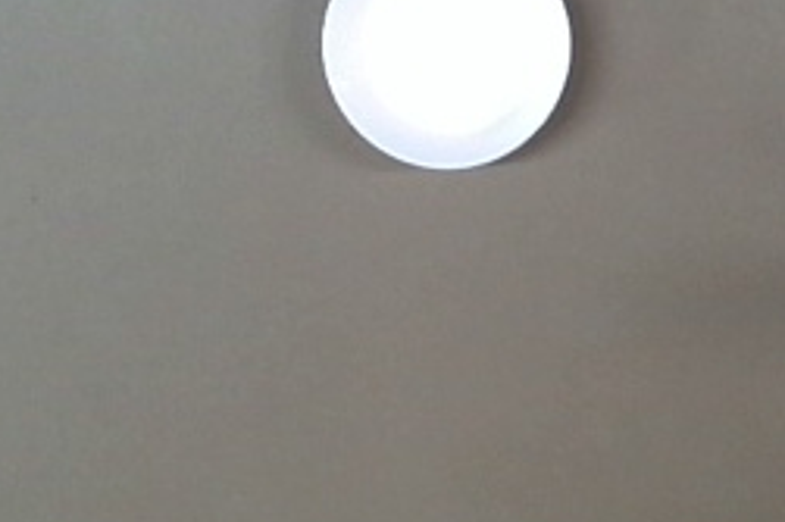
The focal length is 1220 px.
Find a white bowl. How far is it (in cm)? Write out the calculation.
Position in the image: (448, 23)
Edge pixels: (323, 45), (570, 45)
Size in pixels = 570 - 323 = 247 px
Physical size ≈ 12.4 cm
Distance = focal length * physical size / size in pixels = 1220 * 12.4 / 247 = 61.2 cm
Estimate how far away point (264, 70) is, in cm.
62.9
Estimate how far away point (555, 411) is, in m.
0.656
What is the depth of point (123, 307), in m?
0.649
